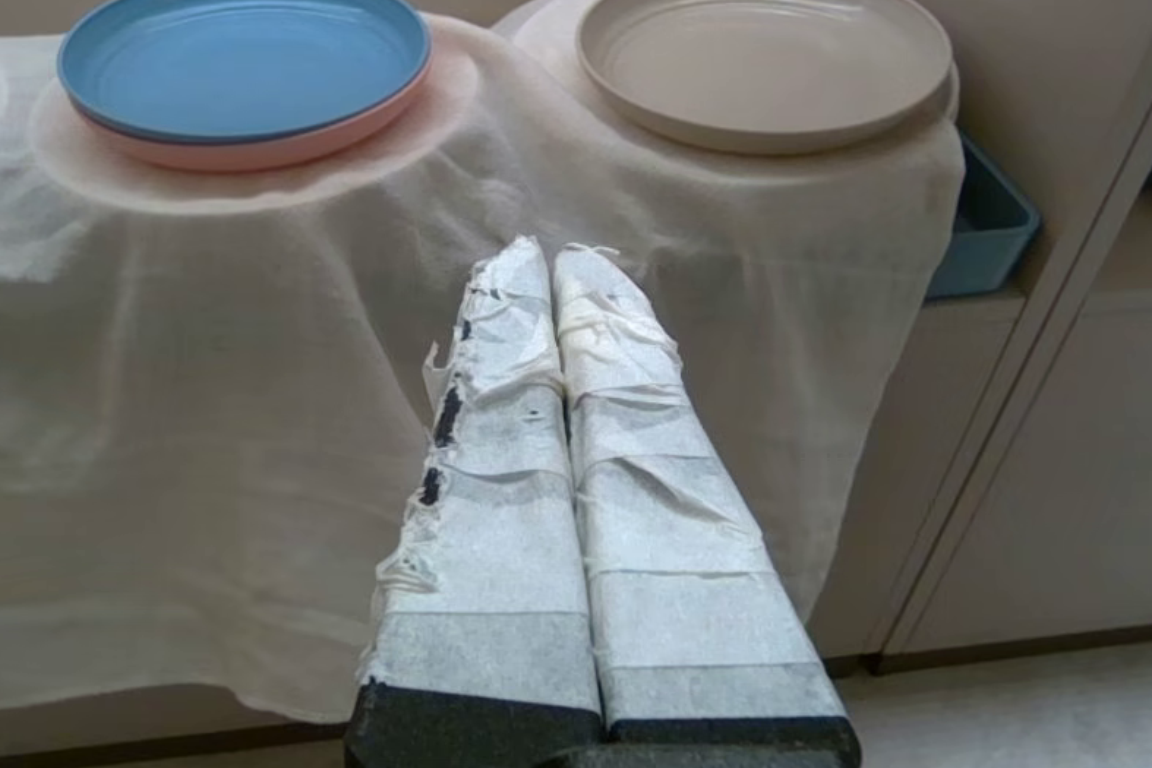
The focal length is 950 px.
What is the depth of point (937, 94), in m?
0.487
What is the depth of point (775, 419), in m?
0.506
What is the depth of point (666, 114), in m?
0.476
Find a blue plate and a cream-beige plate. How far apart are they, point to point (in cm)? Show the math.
Blue plate: at (237, 54), depth ≈ 54.8 cm
Cream-beige plate: at (764, 57), depth ≈ 55.0 cm
Offset across the image ≈ 30.6 cm
Depth offset = 55.0 - 54.8 = 0.2 cm
Total distance = sqrt(offset across the image^2 + depth offset^2) = sqrt(30.6^2 + 0.2^2) = 30.6 cm
